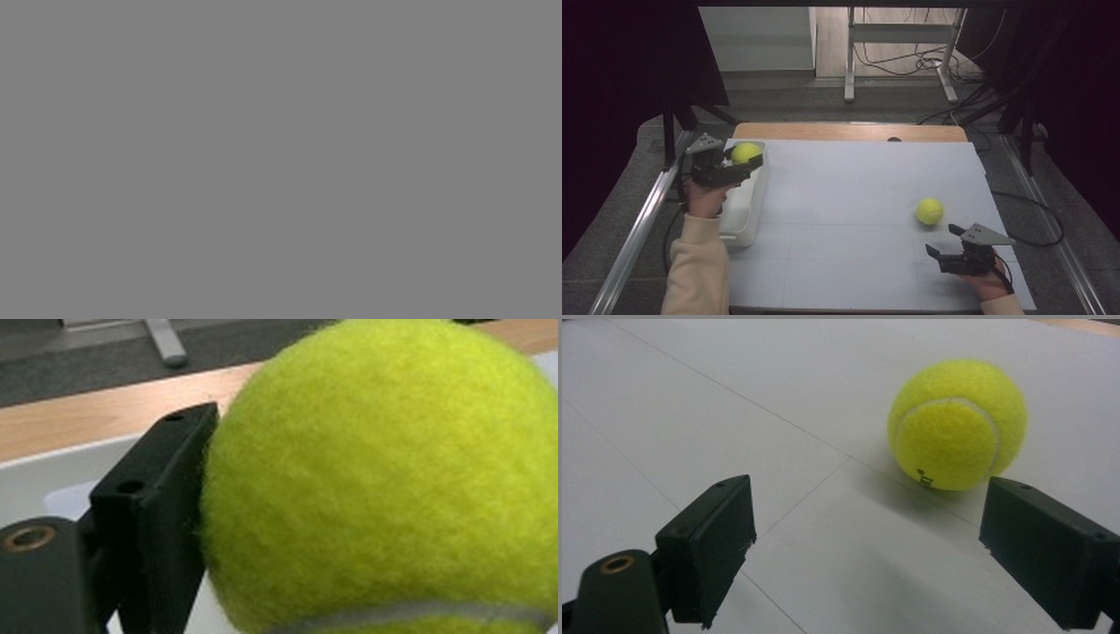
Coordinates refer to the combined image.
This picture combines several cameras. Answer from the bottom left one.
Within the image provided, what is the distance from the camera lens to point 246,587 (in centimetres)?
6.2

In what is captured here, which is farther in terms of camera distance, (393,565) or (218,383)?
(218,383)

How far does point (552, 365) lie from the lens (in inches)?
19.37

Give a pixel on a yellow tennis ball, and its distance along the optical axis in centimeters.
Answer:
(396, 508), 5.1 centimeters

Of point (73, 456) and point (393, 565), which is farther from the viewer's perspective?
point (73, 456)

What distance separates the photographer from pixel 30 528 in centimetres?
7.9

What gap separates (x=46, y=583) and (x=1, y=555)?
1.1 cm

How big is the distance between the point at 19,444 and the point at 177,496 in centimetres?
36.8

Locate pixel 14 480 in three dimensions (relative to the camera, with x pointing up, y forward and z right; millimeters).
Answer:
(-2, 235, -115)

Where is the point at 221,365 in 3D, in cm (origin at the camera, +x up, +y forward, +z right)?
(36.4, 166.0, -18.3)

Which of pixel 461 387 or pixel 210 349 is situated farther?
pixel 210 349

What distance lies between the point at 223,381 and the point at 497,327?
35.7 cm

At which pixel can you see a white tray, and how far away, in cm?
(9, 485), 23.6 cm

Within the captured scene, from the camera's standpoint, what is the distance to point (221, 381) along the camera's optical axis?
47.6cm

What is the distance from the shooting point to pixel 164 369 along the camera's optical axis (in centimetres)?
162.7

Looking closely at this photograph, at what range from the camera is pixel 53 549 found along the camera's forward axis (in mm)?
73

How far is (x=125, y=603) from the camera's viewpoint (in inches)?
3.16

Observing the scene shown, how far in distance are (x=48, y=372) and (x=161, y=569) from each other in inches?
65.70

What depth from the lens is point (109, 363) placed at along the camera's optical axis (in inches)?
64.15
